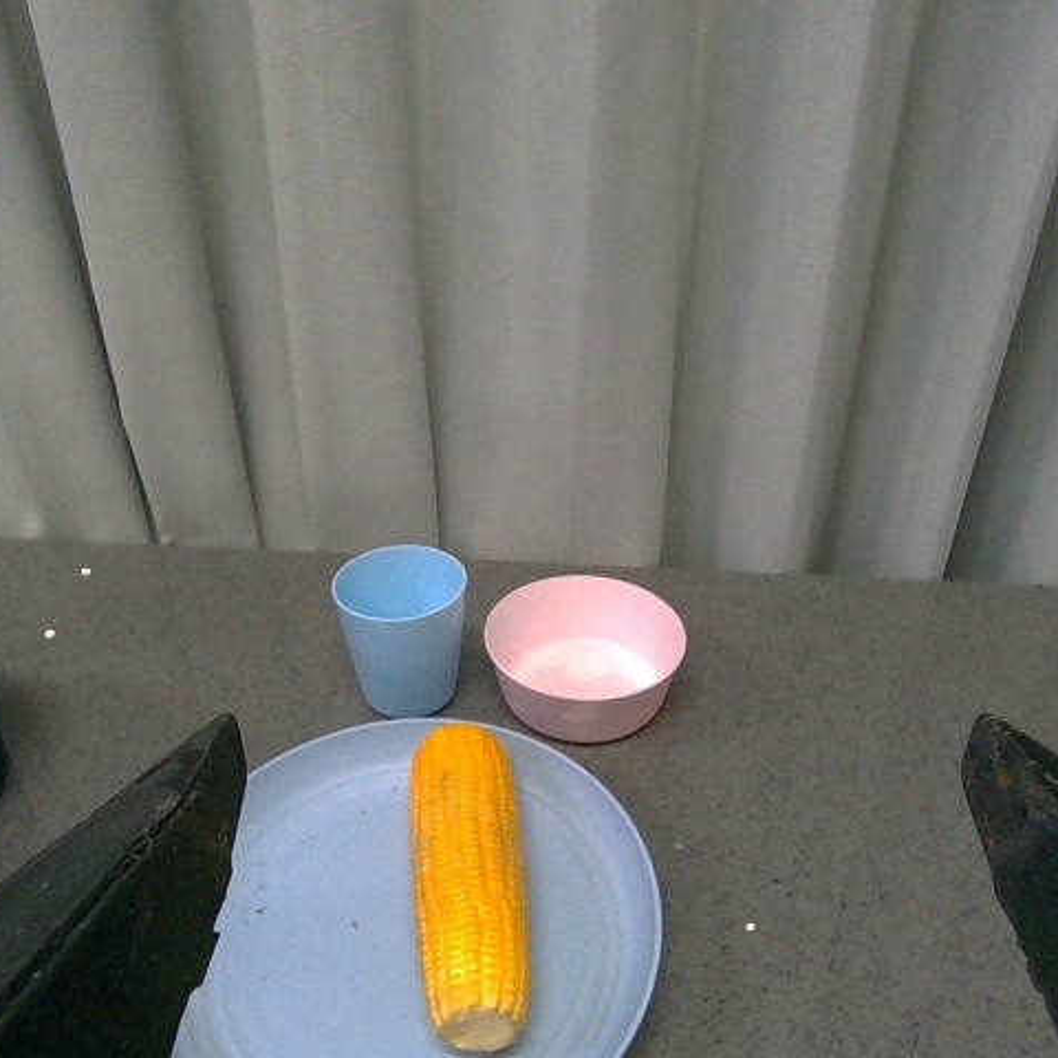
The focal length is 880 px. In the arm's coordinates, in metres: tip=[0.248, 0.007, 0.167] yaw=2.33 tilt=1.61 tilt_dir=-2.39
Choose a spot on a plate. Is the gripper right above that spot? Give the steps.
Plate: at (316, 968)
Going straight down, the gripper lands: below the picture
Offset right in the picture ≈ -0.104 m
Offset up in the picture ≈ 0.176 m
Picture right, in the arm's axes = (cos(yaw), sin(yaw)) = (cos(2.33), sin(2.33)) = (-0.688, 0.725)
Picture up, in the arm's axes = (-sin(yaw), cos(yaw)) = (-0.725, -0.688)
Move = offset right · picture right + offset up · picture up = -0.104 · (-0.688, 0.725) + 0.176 · (-0.725, -0.688) = (-0.056, -0.196) m
Goal = tip + move = (0.248, 0.007) + (-0.056, -0.196) = (0.192, -0.189) m
Distance to move = √((-0.056)² + (-0.196)²) = 0.204 m
Lined up (within 0.02 m)? 0.204 ≥ 0.02, so no
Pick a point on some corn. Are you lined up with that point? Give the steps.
Corn: at (466, 843)
Going straight down, the gripper lands: below the picture
Offset right in the picture ≈ -0.036 m
Offset up in the picture ≈ 0.204 m
Picture right, in the arm's axes = (cos(yaw), sin(yaw)) = (cos(2.33), sin(2.33)) = (-0.688, 0.725)
Picture up, in the arm's axes = (-sin(yaw), cos(yaw)) = (-0.725, -0.688)
Move = offset right · picture right + offset up · picture up = -0.036 · (-0.688, 0.725) + 0.204 · (-0.725, -0.688) = (-0.123, -0.166) m
Goal = tip + move = (0.248, 0.007) + (-0.123, -0.166) = (0.125, -0.159) m
Distance to move = √((-0.123)² + (-0.166)²) = 0.207 m
Lined up (within 0.02 m)? 0.207 ≥ 0.02, so no
